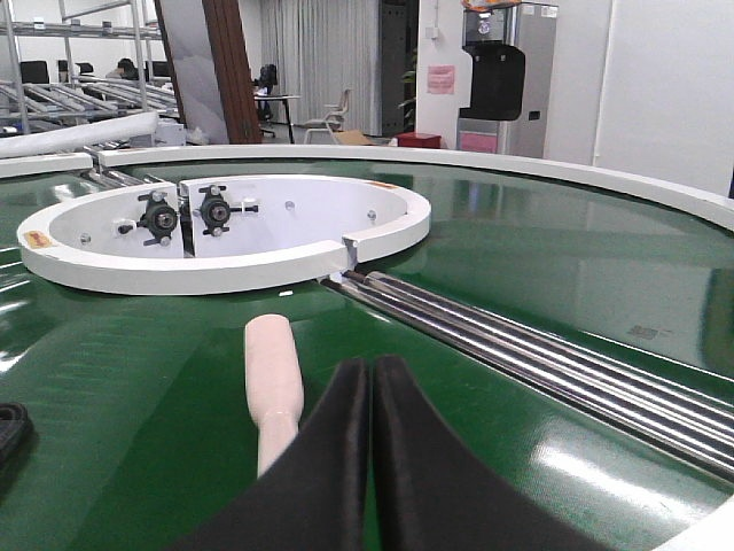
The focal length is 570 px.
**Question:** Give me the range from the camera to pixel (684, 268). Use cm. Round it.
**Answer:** About 77 centimeters.

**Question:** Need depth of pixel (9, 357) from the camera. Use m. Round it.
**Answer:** About 0.53 meters.

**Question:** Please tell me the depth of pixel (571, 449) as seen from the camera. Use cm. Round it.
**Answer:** About 40 centimeters.

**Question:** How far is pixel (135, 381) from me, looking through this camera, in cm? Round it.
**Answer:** About 49 centimeters.

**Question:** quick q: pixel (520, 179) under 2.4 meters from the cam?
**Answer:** Yes.

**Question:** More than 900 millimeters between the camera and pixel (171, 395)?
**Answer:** No.

